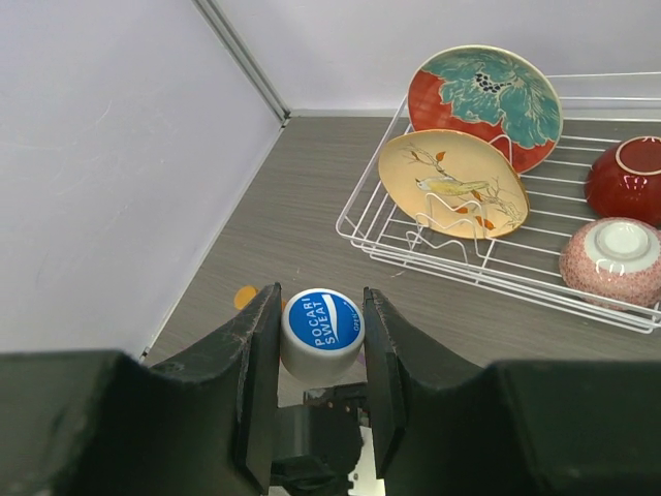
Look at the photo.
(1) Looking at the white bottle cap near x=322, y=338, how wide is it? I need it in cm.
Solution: It's about 1.9 centimetres across.
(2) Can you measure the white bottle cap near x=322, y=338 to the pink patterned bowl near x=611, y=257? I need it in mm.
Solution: It's about 434 millimetres.
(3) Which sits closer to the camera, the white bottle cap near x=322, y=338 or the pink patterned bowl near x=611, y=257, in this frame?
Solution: The white bottle cap, I think.
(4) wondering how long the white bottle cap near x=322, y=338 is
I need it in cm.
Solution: That's around 3.1 centimetres.
